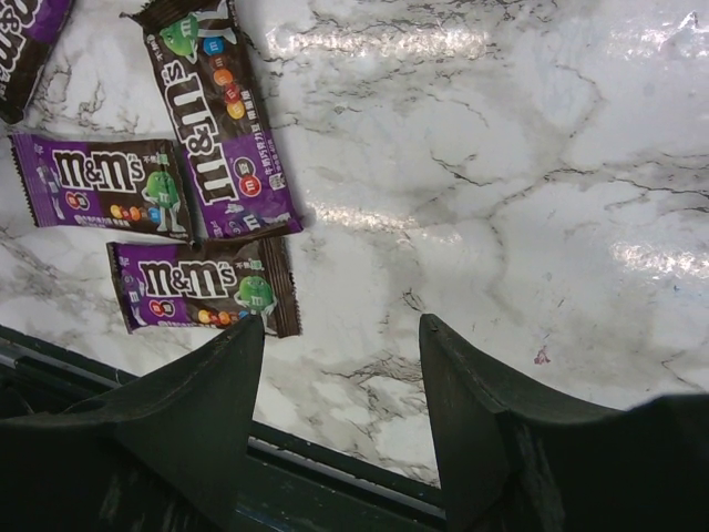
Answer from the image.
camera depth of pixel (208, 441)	0.094 meters
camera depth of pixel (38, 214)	0.302 meters
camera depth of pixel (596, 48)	0.162 meters
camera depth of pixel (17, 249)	0.349 meters
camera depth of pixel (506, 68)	0.175 meters
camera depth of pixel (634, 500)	0.040 meters
